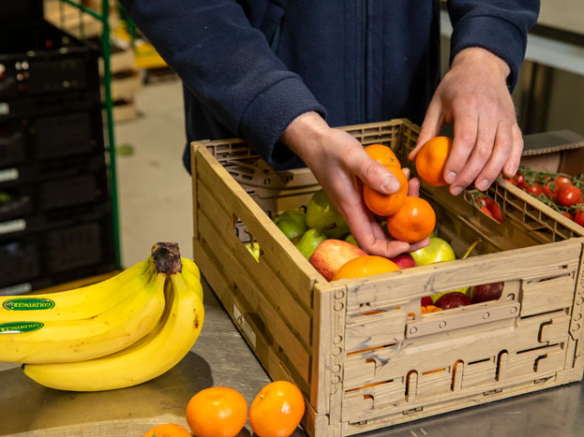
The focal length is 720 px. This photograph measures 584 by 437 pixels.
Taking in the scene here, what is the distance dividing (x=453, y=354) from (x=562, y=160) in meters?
0.88

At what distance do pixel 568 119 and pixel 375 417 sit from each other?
2.18m

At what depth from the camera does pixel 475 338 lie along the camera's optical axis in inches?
42.6

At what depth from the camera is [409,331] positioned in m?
1.02

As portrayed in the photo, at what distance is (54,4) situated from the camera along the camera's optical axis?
4.67m

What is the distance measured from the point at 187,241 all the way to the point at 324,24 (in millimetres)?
2537

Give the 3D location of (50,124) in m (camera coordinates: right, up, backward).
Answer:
(-1.01, 0.39, -3.03)

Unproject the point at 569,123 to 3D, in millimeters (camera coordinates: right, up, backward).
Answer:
(1123, 387, -2907)

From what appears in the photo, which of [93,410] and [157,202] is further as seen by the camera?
[157,202]

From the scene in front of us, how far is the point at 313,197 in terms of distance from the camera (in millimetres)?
1426

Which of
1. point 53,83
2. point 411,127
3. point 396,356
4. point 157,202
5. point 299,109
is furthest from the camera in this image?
point 157,202

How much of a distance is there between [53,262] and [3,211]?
1.08 feet

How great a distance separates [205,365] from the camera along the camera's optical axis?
4.11ft

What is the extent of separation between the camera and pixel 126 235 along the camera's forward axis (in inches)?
161

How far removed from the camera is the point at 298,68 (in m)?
1.73

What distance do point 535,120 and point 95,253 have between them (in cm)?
204

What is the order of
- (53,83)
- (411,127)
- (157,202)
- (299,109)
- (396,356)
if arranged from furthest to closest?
(157,202) > (53,83) > (411,127) > (299,109) > (396,356)

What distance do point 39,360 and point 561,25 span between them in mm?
2842

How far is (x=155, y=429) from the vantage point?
1017 millimetres

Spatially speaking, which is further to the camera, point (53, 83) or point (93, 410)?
point (53, 83)

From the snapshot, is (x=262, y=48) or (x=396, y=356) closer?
(x=396, y=356)

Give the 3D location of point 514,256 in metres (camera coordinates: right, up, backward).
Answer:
(0.32, -0.06, -1.04)

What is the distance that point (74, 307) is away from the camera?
1235 mm
